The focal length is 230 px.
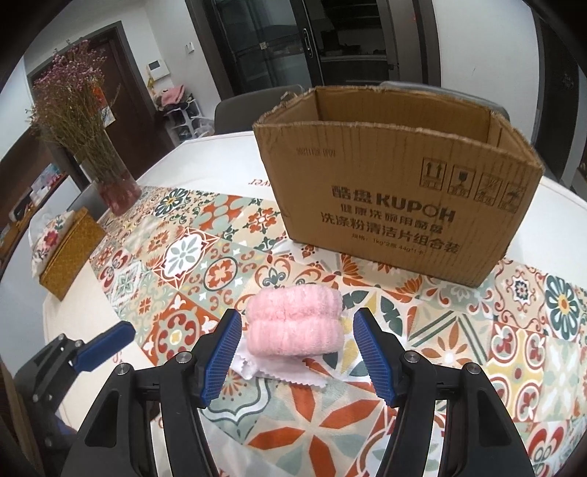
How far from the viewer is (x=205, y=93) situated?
56.05 inches

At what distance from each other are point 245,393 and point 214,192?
36.3 cm

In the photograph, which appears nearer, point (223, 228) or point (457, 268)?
point (457, 268)

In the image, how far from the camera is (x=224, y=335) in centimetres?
9.3

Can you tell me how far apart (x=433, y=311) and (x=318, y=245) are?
14.6 centimetres

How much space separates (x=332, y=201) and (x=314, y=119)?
139mm

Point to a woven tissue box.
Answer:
[66, 251]

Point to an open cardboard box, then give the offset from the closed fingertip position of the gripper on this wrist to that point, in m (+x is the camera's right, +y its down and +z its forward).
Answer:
(398, 185), offset (0.072, -0.085, 0.018)

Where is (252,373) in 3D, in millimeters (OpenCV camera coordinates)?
(-37, 101, 168)

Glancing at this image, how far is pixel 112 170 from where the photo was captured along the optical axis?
0.43m

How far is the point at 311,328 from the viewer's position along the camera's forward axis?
0.488 ft

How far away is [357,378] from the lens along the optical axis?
16.7cm

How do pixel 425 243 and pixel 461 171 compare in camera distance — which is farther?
pixel 425 243

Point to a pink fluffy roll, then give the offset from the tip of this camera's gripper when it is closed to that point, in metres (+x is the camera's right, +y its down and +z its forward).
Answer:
[295,327], offset (-0.002, 0.014, 0.020)

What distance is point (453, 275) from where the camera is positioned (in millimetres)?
185

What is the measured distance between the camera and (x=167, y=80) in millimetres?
1354

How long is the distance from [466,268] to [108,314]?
50.2 cm

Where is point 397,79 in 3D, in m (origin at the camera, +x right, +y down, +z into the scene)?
(0.629, -1.088, 1.008)

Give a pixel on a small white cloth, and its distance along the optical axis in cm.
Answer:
[273,371], 17.7 cm

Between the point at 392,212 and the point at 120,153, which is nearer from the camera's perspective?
the point at 392,212

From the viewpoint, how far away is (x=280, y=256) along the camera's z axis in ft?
0.89
